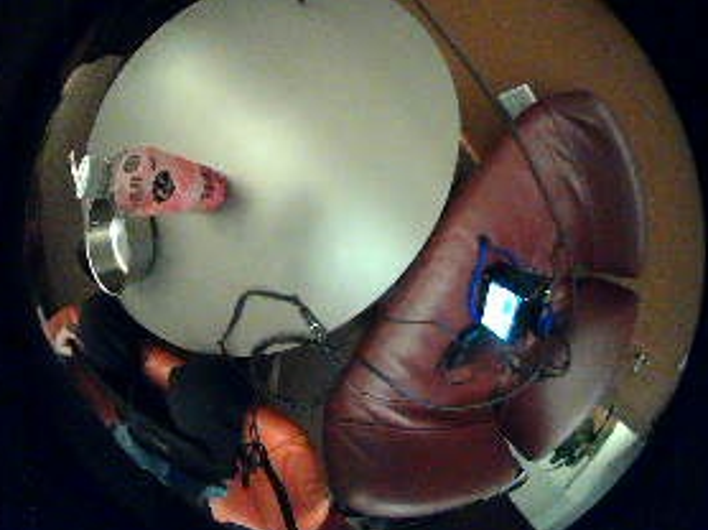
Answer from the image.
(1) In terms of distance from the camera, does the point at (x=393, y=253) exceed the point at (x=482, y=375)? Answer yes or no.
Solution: no
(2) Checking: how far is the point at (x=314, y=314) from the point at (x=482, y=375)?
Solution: roughly 39.3 centimeters
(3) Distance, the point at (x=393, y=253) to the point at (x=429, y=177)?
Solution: roughly 13.3 centimeters
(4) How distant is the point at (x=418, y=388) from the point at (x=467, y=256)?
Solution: roughly 24.8 centimeters
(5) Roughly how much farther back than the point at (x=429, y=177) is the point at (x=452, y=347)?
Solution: roughly 4.6 centimeters
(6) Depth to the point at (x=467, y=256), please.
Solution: roughly 28.2 centimeters
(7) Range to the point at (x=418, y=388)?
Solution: roughly 30.4 centimeters
